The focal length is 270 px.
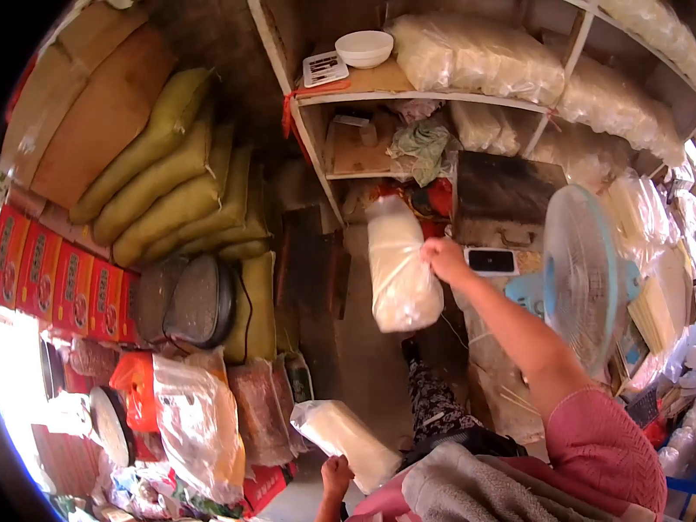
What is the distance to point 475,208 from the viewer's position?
662 millimetres

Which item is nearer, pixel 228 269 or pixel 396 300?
pixel 396 300

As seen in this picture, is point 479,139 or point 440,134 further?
point 440,134

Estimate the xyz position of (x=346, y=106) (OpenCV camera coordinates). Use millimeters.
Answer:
(-26, -723, 1112)

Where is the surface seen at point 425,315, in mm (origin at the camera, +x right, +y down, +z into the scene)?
(154, 110, 513)

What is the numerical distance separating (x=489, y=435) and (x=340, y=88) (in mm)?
855

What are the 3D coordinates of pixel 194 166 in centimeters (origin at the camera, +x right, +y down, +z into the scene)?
(-45.8, -27.3, 65.8)

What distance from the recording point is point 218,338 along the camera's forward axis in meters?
0.803

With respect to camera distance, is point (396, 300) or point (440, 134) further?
point (440, 134)

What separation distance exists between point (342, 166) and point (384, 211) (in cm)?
42.9

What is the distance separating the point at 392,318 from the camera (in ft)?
1.715

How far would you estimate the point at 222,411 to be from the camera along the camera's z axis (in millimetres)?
643

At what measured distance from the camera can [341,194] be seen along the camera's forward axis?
141.3 cm

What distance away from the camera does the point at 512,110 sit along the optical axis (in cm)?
76.5

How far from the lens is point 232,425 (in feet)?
2.073

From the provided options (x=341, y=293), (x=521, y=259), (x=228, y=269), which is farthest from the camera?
(x=341, y=293)

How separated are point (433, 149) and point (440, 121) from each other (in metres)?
0.176

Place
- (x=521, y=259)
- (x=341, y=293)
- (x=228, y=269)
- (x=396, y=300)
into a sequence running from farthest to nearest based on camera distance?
(x=341, y=293) → (x=228, y=269) → (x=521, y=259) → (x=396, y=300)

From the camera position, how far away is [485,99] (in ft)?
1.843

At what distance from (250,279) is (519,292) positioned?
96.2 centimetres

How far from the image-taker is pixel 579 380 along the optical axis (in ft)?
0.623

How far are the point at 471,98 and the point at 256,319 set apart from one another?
103.1 centimetres

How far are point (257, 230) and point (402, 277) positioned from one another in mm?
767
